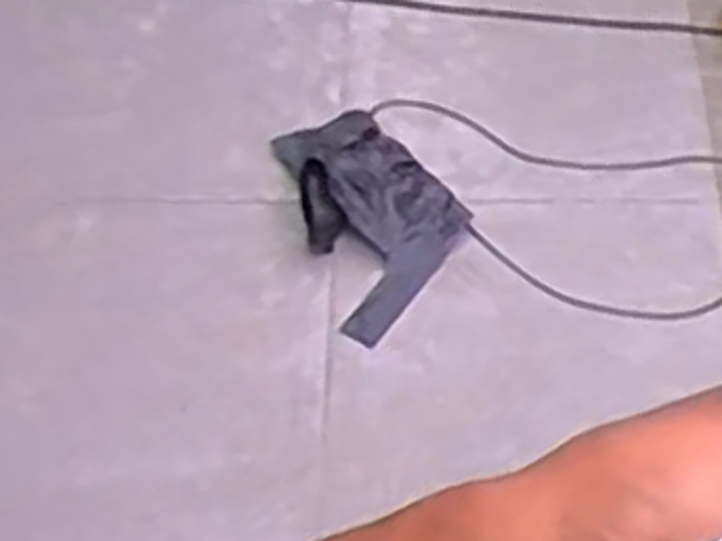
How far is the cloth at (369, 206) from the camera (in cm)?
194.1
